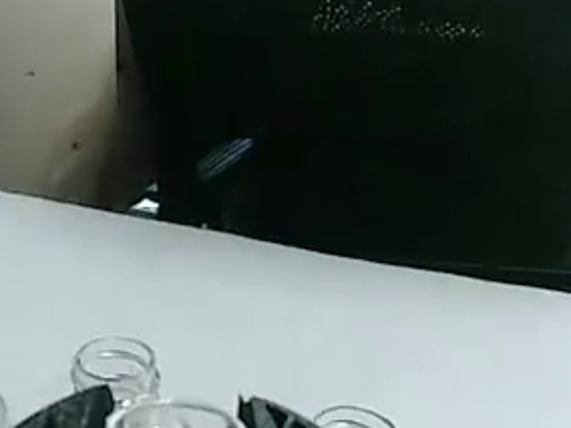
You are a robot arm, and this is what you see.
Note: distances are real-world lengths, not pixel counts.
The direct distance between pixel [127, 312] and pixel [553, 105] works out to 0.360 m.
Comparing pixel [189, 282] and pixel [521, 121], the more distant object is pixel [521, 121].
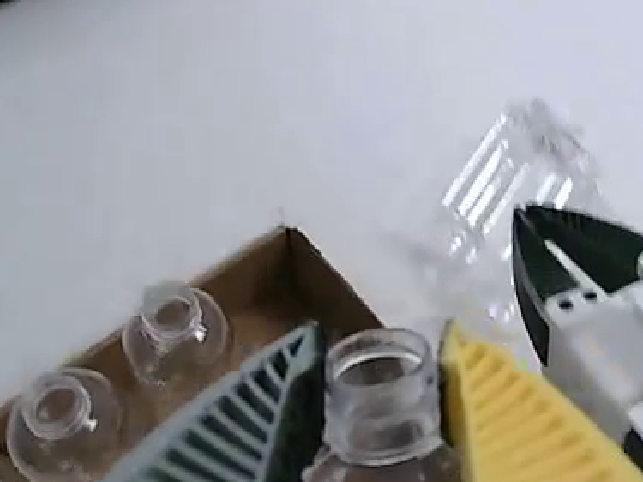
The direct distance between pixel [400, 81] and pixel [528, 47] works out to 0.099 m.
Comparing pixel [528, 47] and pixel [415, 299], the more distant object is pixel [528, 47].
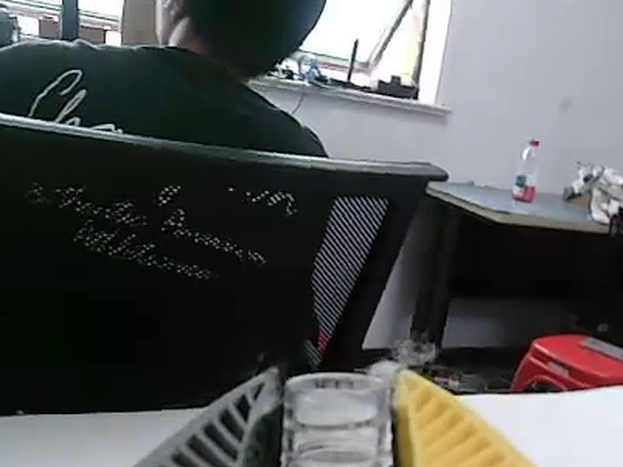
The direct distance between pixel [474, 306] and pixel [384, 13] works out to 0.974 m.
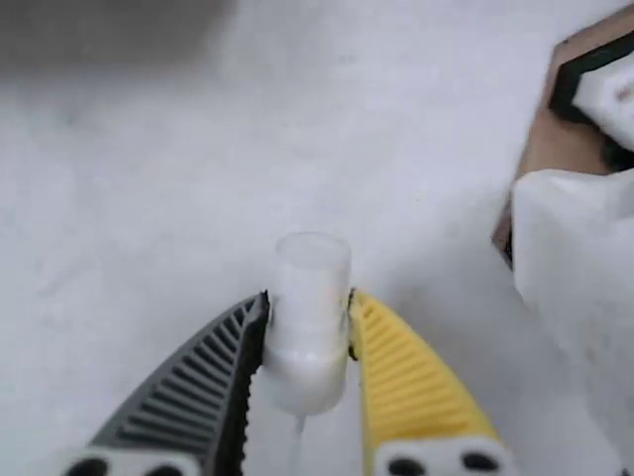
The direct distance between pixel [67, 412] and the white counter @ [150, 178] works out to 0.123 m.
